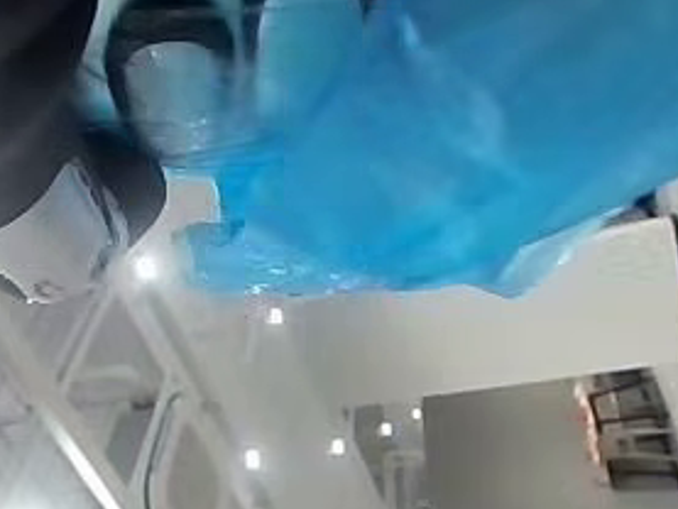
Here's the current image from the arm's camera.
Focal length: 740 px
How far is point (84,155) from point (86,272) in meters? Leave out the unit. 0.020
How far is point (647,138) from point (529,30) in meters? Leave out the unit. 0.017
How far is point (116,104) from point (674,69) in meters? Leave out the unit. 0.057
Which one's further back, point (86,272) or point (529,30)? point (86,272)
How far away does point (674,69) sit from the point where this was shot in meters? Leave out the unit. 0.074
is point (116,104) closer than 0.2 m to the camera
Write 1 for yes and 0 for no. 1
